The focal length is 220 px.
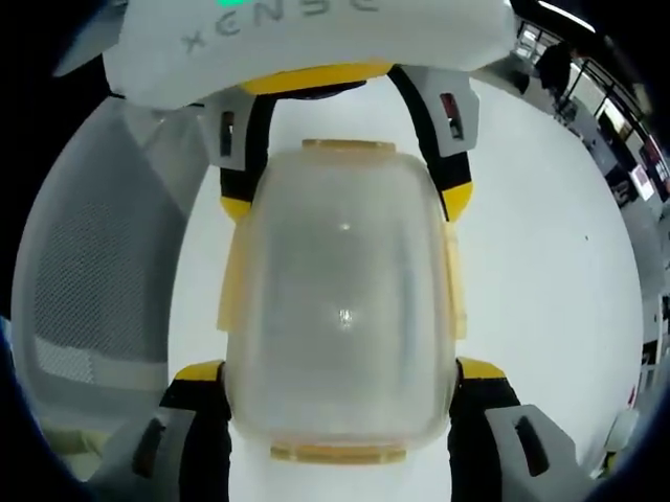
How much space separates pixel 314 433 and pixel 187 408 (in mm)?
52

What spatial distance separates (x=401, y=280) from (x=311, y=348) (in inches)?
1.89

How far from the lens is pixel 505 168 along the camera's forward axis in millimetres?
233

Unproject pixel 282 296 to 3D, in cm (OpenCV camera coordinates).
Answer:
(-2.5, 1.7, 9.4)

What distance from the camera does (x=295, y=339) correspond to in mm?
87

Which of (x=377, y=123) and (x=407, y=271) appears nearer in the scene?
(x=407, y=271)

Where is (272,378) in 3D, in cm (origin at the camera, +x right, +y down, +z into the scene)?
(-2.8, 5.0, 8.0)

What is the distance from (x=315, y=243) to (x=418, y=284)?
0.163ft

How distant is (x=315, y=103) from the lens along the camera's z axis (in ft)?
0.882

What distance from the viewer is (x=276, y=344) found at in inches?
3.39

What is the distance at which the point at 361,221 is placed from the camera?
4.04 inches

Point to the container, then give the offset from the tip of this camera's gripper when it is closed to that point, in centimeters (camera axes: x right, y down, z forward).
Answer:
[340,303], offset (-1.0, -3.6, -3.7)

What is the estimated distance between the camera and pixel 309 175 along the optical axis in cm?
11.2

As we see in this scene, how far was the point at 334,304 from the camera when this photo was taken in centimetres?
9.1

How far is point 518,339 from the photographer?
0.154m

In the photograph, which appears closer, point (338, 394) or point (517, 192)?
point (338, 394)

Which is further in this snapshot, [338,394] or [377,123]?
[377,123]

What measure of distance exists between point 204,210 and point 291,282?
6.77 inches
